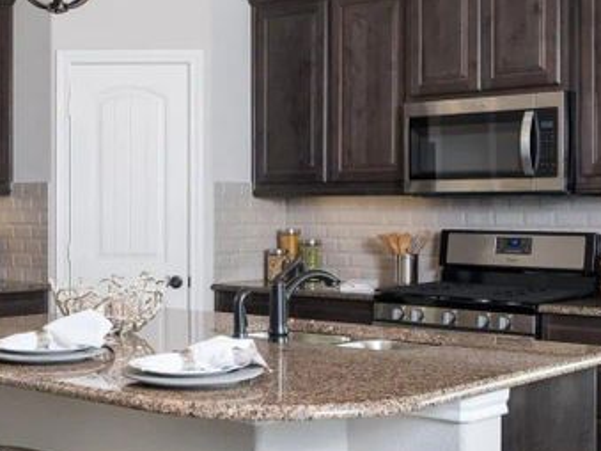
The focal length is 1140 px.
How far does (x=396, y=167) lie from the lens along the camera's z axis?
5.58m

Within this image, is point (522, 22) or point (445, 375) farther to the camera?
point (522, 22)

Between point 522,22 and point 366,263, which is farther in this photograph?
point 366,263

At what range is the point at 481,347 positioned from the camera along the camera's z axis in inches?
132

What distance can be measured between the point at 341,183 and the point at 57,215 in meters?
1.45

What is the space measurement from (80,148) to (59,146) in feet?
0.36

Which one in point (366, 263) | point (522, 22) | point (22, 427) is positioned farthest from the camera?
point (366, 263)

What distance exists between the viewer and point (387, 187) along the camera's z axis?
5.62m

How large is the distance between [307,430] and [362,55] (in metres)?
3.23

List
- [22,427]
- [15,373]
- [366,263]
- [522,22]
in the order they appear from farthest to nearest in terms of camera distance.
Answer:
[366,263] → [522,22] → [22,427] → [15,373]

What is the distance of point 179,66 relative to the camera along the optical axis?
231 inches

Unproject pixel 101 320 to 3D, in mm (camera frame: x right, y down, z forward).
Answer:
(-523, 251, 2984)

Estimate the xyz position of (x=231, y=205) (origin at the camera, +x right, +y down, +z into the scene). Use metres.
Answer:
(-0.37, -0.11, 6.01)

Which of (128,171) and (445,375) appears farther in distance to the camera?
(128,171)

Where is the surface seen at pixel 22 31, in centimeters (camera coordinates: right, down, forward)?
(-146, -103, 592)

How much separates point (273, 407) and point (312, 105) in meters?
3.75

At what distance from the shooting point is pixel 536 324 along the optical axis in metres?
4.75

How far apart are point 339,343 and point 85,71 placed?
2911 mm

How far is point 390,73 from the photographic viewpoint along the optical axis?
558 centimetres

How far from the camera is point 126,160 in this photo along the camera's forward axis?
587cm

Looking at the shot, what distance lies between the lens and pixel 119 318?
3.26m

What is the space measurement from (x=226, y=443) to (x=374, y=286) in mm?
3116

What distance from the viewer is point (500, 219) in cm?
553
